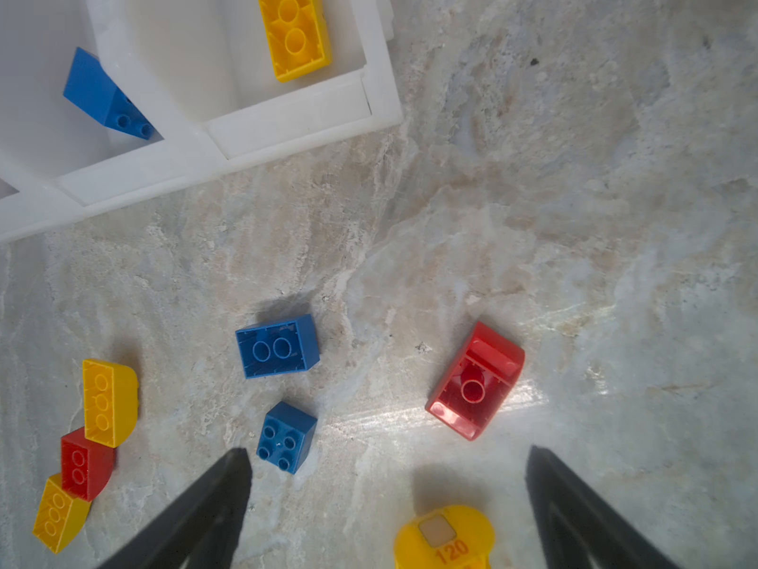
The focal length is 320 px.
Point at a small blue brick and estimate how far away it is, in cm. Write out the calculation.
Location: (287, 431)
Endpoints: (263, 425), (309, 449)
Span in pixels = √((309 - 263)² + (449 - 425)²) = 52 px
Actual span ≈ 3.5 cm
Distance = focal length × actual span / span in pixels = 320 × 3.5 / 52 = 21.5 cm
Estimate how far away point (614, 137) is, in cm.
17.1
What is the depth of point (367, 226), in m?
0.209
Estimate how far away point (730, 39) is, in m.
0.155
